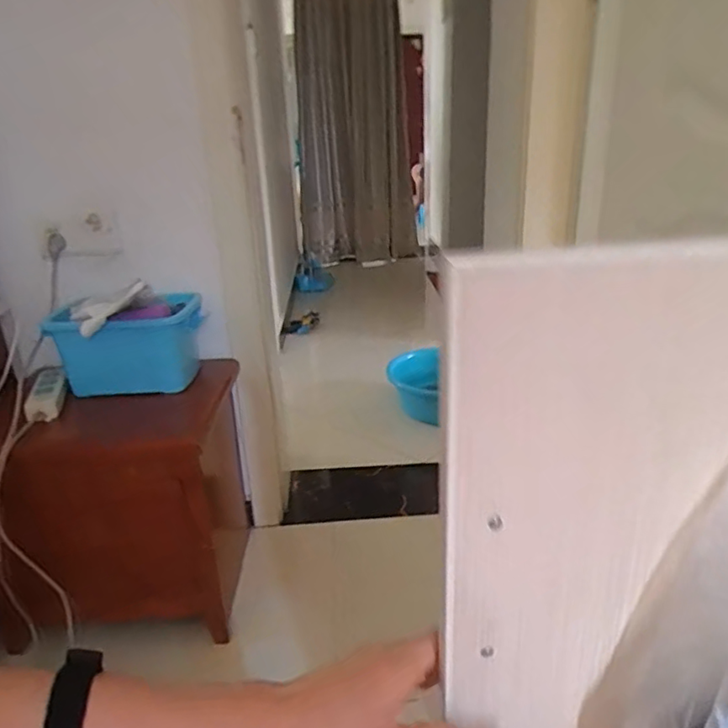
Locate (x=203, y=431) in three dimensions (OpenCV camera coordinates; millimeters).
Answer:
(-288, 122, 1051)

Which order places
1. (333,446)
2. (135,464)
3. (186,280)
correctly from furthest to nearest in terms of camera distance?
1. (333,446)
2. (186,280)
3. (135,464)

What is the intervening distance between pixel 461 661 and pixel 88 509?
0.89 meters

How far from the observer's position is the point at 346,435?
7.711 ft

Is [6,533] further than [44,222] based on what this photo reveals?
No

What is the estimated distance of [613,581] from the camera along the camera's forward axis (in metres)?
0.35

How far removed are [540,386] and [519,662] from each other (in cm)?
18.4

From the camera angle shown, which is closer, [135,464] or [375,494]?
[135,464]

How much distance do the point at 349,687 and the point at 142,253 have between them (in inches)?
45.33

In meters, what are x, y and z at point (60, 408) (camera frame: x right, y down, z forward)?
(-0.588, 0.085, 1.129)

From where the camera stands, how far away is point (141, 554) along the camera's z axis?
1085 millimetres

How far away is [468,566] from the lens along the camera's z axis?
0.34 meters

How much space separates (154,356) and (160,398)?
0.09m

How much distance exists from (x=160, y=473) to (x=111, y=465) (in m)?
0.09

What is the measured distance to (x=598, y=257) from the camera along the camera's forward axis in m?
0.28

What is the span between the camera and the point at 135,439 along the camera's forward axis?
1056 millimetres

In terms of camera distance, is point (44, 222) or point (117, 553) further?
point (44, 222)

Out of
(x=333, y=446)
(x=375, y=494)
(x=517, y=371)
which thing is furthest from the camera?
(x=333, y=446)

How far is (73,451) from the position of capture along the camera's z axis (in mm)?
1026

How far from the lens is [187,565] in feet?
3.60

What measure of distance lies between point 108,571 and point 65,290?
61.5 cm

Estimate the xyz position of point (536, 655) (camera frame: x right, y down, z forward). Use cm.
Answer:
(10.8, 18.2, 36.4)

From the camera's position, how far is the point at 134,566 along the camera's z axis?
3.556 feet
